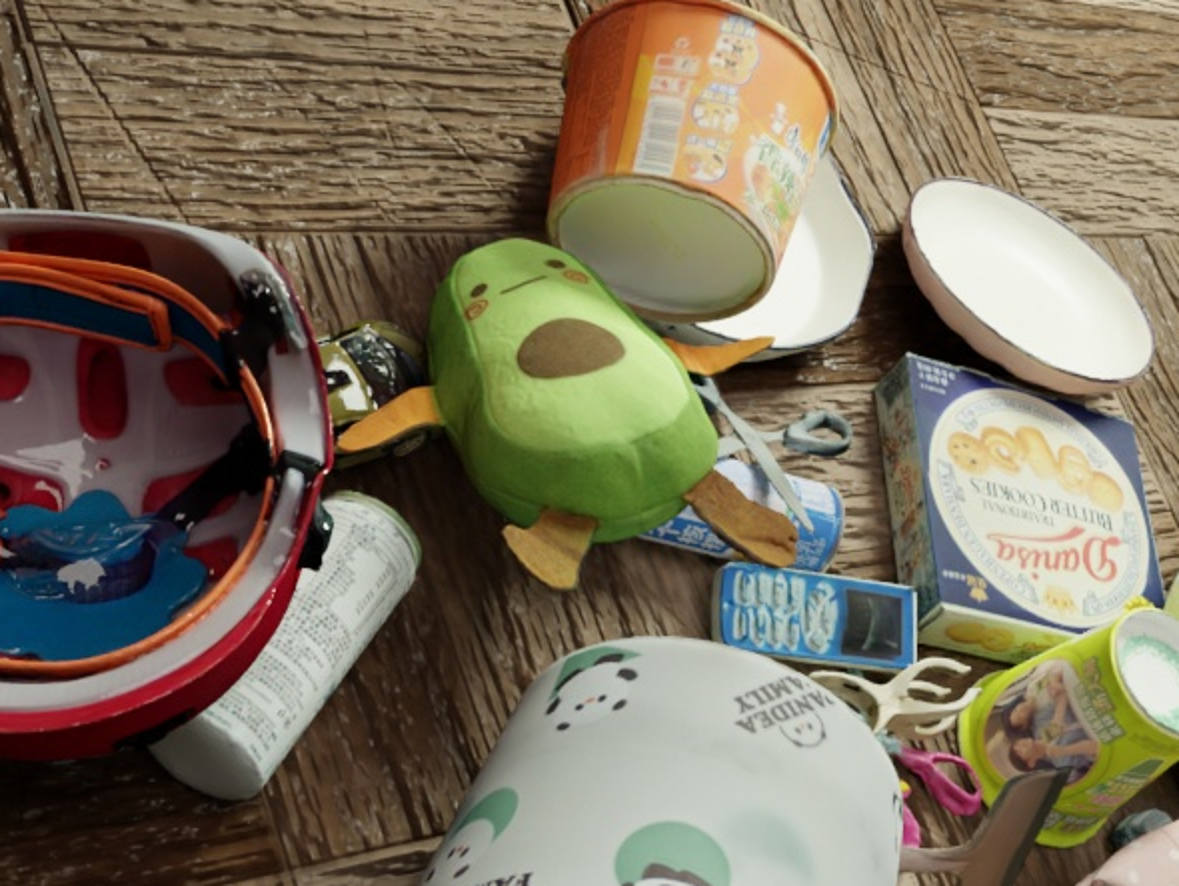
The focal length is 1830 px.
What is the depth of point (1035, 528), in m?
1.102
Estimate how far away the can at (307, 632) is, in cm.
81.3
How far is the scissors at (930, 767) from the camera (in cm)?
100.9
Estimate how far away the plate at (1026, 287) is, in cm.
120.5
